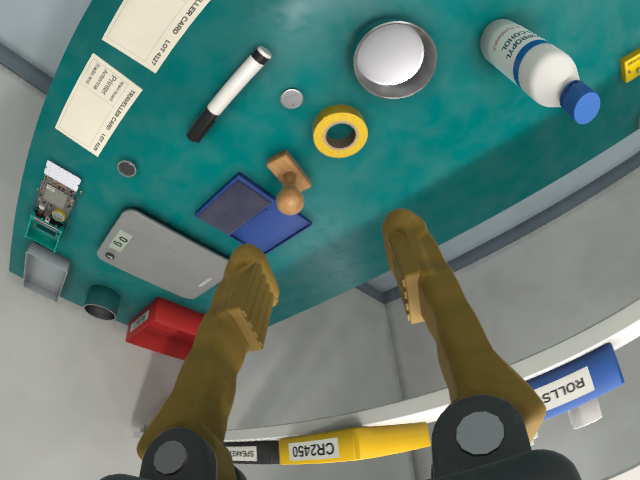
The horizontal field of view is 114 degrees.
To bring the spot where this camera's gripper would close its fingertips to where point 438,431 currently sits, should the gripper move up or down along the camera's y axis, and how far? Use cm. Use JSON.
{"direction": "down", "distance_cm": 2.7}

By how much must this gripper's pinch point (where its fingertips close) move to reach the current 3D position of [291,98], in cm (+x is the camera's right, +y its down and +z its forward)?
(-3.4, -16.0, 18.9)

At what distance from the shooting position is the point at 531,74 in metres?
0.211

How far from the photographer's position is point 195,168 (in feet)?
1.282

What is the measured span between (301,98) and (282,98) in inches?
0.81

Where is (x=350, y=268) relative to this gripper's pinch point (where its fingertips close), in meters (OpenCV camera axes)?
(0.054, 0.046, 0.467)

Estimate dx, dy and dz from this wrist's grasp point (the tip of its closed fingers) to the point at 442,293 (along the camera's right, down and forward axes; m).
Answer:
(0.031, 0.007, -0.051)

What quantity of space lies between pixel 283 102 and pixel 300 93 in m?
0.021

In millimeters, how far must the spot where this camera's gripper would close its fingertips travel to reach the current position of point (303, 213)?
345

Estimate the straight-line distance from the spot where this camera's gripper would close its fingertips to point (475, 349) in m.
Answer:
0.079

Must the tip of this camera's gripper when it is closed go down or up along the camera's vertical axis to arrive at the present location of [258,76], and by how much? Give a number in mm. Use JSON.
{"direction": "up", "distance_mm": 179}

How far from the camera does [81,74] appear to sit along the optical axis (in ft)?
0.850

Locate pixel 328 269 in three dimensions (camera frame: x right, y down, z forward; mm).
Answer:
(16, 55, 599)

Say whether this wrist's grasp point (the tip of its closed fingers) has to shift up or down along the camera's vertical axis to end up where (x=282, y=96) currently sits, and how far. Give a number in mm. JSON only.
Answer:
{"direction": "up", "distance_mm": 162}

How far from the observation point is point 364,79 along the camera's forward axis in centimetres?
30.3

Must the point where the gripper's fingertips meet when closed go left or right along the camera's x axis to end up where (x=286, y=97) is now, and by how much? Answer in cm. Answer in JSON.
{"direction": "left", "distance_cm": 3.9}

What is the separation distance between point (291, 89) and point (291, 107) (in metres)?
0.022

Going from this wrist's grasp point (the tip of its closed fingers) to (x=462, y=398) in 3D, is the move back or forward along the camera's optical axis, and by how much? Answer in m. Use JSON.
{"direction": "back", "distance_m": 0.078}

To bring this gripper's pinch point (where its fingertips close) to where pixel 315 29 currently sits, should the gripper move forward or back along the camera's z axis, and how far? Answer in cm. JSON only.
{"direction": "forward", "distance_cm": 13.4}

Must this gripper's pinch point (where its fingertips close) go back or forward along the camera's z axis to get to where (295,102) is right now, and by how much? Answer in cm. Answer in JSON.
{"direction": "forward", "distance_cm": 19.4}
